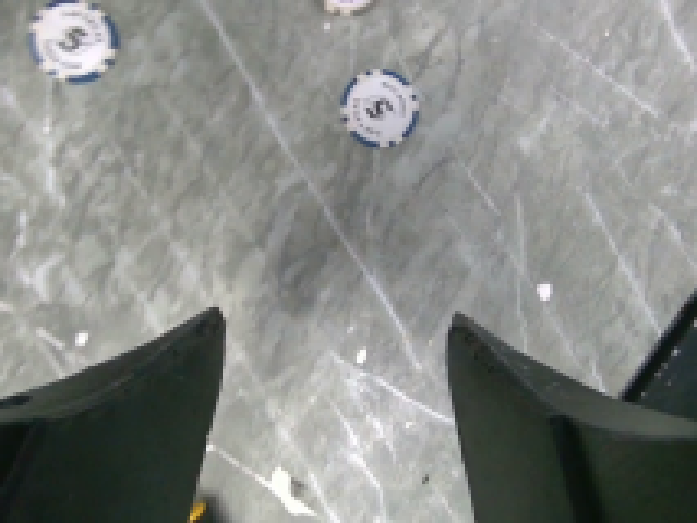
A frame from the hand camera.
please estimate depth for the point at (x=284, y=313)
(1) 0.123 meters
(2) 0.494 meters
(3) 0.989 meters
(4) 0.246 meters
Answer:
(4) 0.246 meters
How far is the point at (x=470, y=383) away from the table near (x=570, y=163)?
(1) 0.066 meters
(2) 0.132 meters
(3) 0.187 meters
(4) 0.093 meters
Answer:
(3) 0.187 meters
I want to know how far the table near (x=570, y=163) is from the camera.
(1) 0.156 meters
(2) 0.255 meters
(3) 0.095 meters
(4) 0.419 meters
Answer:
(2) 0.255 meters
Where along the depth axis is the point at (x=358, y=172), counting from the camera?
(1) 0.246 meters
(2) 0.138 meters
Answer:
(1) 0.246 meters
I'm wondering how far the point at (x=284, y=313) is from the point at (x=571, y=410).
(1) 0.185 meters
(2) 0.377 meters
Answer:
(1) 0.185 meters
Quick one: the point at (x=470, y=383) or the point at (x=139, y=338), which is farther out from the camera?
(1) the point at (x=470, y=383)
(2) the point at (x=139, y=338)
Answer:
(2) the point at (x=139, y=338)
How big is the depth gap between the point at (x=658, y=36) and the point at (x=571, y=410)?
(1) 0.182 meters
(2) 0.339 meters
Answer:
(1) 0.182 meters
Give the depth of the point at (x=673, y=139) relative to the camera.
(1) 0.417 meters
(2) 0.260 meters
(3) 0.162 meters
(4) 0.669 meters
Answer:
(2) 0.260 meters
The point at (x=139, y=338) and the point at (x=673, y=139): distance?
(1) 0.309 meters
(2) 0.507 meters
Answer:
(1) 0.309 meters
